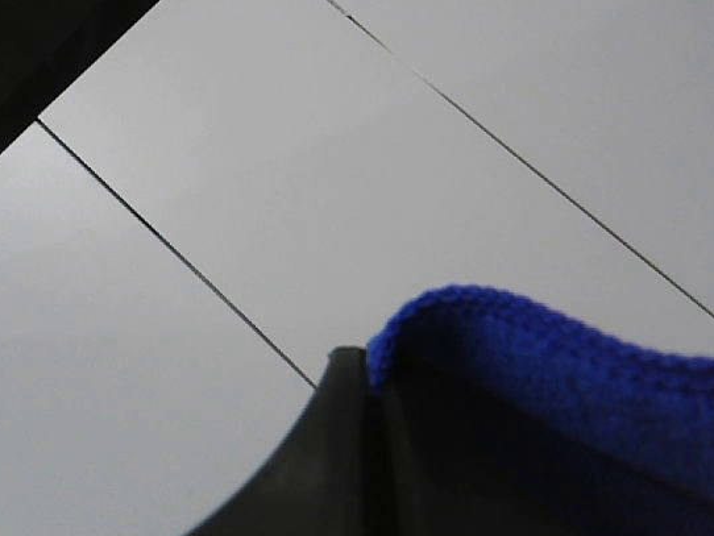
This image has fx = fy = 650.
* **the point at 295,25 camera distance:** 35.3 inches
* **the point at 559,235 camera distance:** 32.9 inches
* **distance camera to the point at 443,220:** 33.3 inches
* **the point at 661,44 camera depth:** 34.0 inches
